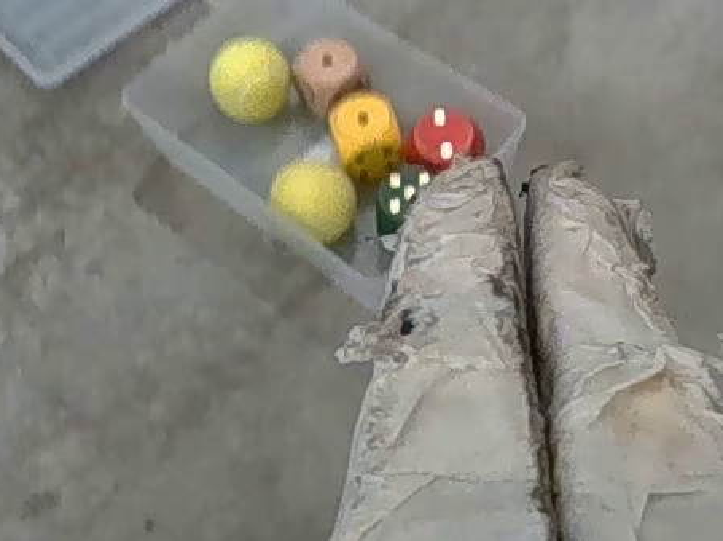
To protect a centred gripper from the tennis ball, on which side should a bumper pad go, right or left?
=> left
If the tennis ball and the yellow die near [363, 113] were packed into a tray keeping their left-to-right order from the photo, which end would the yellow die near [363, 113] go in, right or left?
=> right
